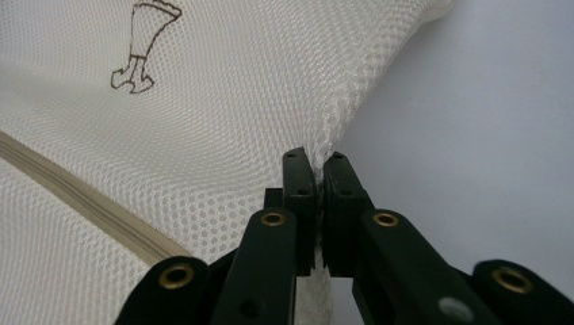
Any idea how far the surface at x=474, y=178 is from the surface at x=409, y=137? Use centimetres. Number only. 4
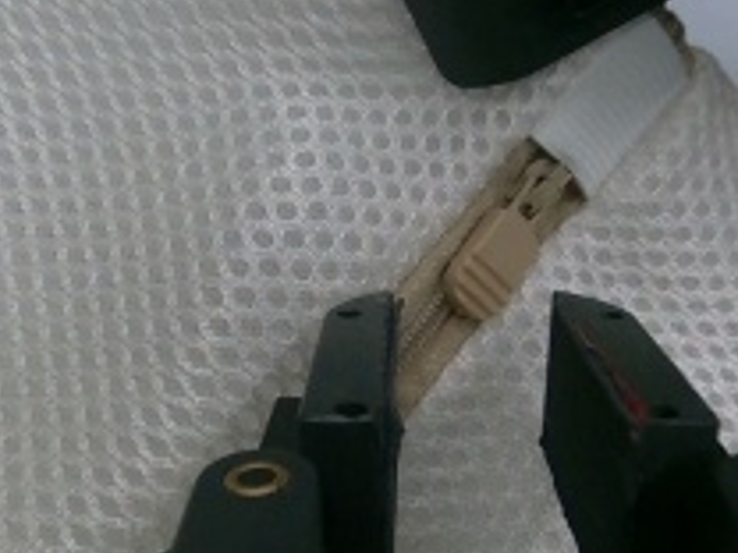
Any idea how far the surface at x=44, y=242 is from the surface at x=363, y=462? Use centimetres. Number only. 8
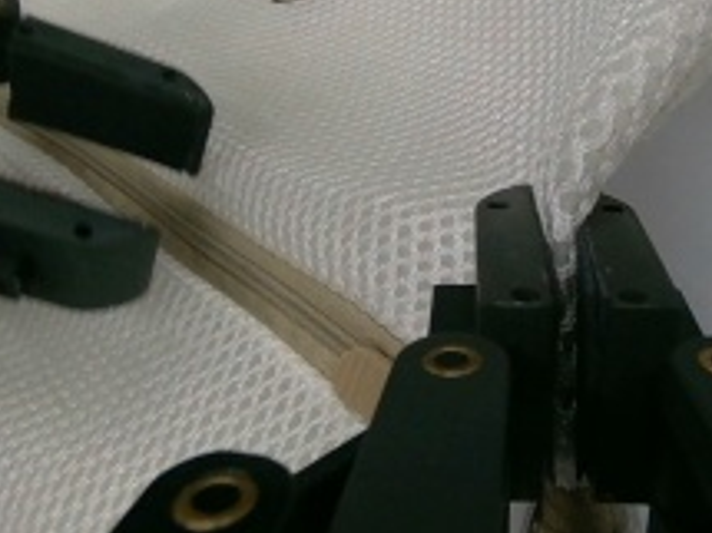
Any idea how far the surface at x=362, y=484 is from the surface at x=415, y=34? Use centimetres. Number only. 16
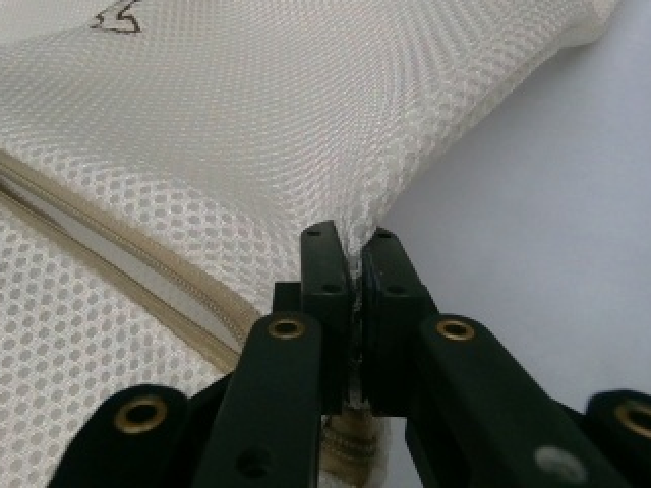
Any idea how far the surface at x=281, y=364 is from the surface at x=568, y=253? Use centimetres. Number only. 14
